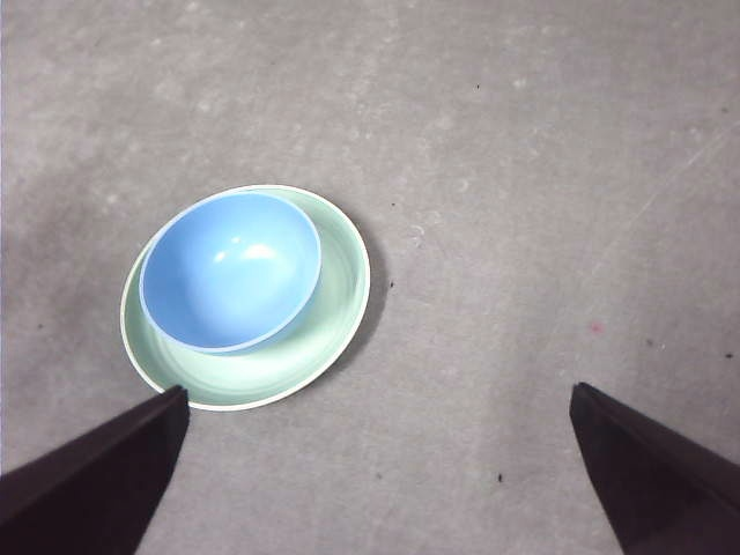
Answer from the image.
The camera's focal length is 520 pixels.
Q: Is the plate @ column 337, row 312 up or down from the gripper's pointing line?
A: Down.
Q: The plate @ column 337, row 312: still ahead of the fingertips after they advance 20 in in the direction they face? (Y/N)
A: N.
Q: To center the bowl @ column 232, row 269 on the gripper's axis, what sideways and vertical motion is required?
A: 12.7 cm left; 8.6 cm down.
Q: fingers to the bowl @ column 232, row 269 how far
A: 35.3 cm.
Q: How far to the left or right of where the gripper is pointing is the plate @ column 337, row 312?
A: 3.5 cm left.
